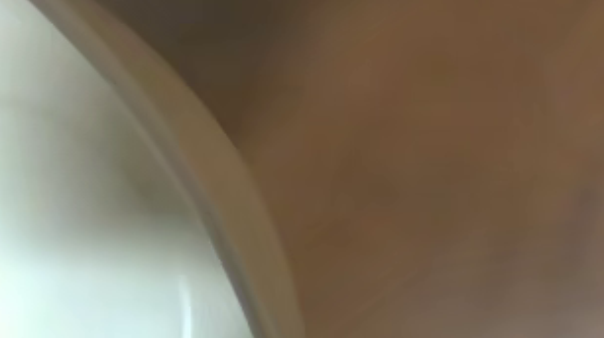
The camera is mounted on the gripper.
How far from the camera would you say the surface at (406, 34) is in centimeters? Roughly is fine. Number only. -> 23
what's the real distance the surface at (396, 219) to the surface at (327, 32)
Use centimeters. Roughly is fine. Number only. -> 7
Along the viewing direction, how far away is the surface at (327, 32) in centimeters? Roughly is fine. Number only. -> 24
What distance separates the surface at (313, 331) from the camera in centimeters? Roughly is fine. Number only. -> 25
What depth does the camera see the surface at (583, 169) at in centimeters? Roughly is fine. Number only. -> 21
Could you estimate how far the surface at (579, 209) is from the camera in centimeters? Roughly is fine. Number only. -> 21
